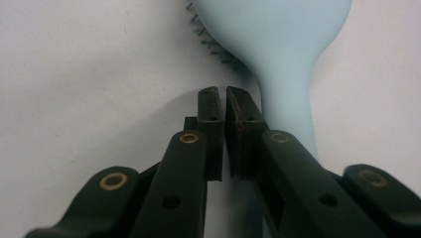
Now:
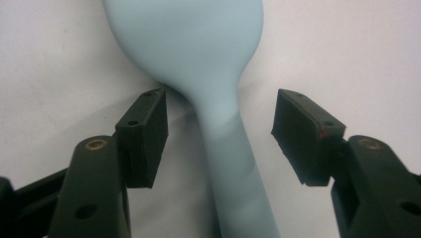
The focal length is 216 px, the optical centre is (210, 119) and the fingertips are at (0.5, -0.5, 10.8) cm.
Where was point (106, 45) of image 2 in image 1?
[168, 28]
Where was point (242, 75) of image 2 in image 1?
[318, 61]
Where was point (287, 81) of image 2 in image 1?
[358, 75]
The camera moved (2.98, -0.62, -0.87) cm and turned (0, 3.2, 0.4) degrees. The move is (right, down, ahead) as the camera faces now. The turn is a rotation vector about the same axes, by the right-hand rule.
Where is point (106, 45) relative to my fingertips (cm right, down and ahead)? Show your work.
Match in image 1: (168, 28)
Lens distortion: small
Corrected for the turn = (168, 28) rotated by (0, -3.2, -0.4) degrees = (155, 27)
Parallax in x = 155 - 106 = 49 px
Pixels from centre = 155 - 210 = -55 px
Depth = (focal length · move right - pixels from centre · move ahead) / parallax = (216 · 2.98 - (-55) · (-0.87)) / 49 = (643.68 - 47.85) / 49 = 595.83 / 49 = 12.2 cm
Right of the camera = (x - centre x) · depth / focal length = (106 - 210) · 12.2 / 216 = -5.9 cm
Down from the camera = (y - centre y) · depth / focal length = (45 - 119) · 12.2 / 216 = -4.2 cm
From the fingertips = (right, down, depth) - fingertips = (-5.9, -4.2, 12.2) - (0.5, -0.5, 10.8) = (-6.4, -3.7, 1.4) cm
Between the fingers? no
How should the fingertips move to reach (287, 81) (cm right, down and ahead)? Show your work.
Match in image 1: (358, 75)
Lens distortion: small
Corrected for the turn = (358, 75) rotated by (0, -3.2, -0.4) degrees = (341, 76)
Parallax in x = 341 - 287 = 54 px
Pixels from centre = 341 - 210 = 131 px
Depth = (focal length · move right - pixels from centre · move ahead) / parallax = (216 · 2.98 - 131 · (-0.87)) / 54 = (643.68 - (-113.97)) / 54 = 757.65 / 54 = 14.0 cm
Right of the camera = (x - centre x) · depth / focal length = (287 - 210) · 14.0 / 216 = 5.0 cm
Down from the camera = (y - centre y) · depth / focal length = (81 - 119) · 14.0 / 216 = -2.5 cm
From the fingertips = (right, down, depth) - fingertips = (5.0, -2.5, 14.0) - (0.5, -0.5, 10.8) = (4.5, -2.0, 3.2) cm
Between the fingers? no
